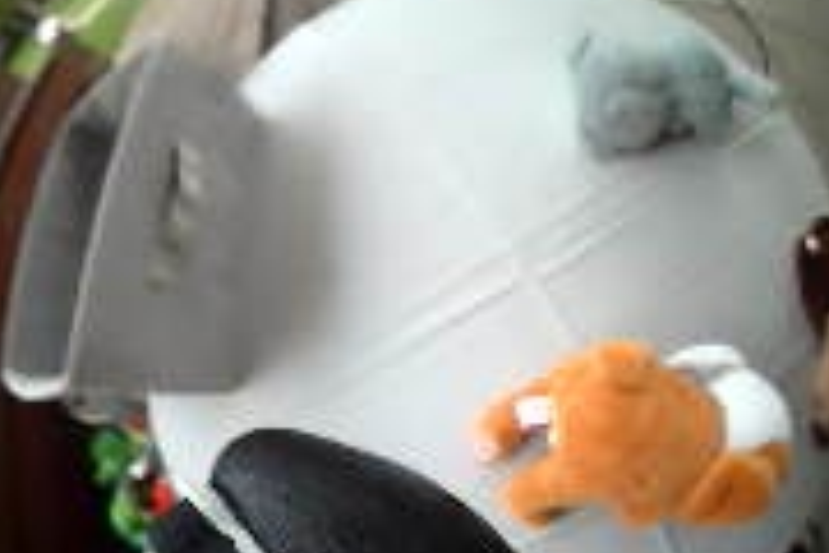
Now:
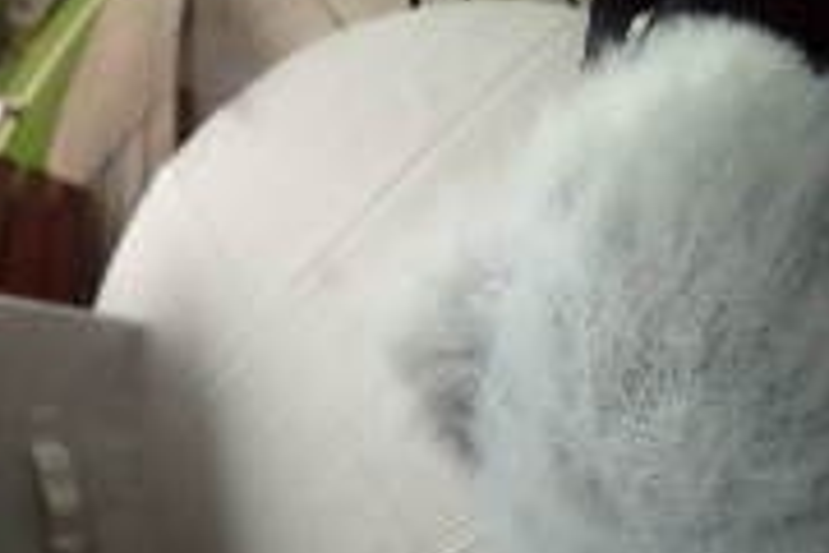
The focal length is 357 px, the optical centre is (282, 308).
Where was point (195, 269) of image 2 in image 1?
[323, 72]
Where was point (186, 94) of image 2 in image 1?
[270, 23]
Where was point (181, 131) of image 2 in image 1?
[262, 48]
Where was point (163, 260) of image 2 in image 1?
[290, 72]
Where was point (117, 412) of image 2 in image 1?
[237, 157]
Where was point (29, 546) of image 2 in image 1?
[148, 210]
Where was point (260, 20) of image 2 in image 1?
out of view
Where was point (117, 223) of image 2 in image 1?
hidden
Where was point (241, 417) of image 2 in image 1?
[358, 149]
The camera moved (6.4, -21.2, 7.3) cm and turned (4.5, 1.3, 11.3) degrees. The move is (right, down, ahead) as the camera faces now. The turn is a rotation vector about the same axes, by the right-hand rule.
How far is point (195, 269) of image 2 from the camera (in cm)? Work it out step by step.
Match in image 1: (323, 72)
Lens distortion: too large to triangulate
Depth ≈ 31.1 cm
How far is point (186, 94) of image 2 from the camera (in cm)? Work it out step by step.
Match in image 1: (270, 23)
Lens distortion: too large to triangulate
Depth ≈ 121.0 cm
